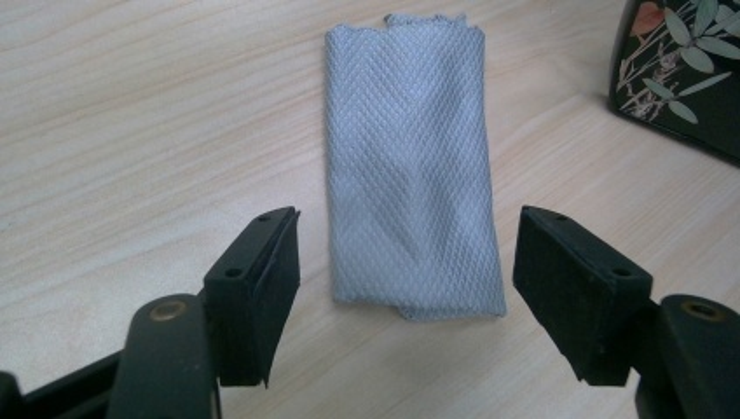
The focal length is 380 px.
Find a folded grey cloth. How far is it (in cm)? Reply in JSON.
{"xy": [409, 175], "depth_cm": 15.0}
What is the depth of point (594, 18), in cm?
22.7
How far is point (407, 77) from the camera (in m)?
0.166
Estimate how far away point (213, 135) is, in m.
0.159
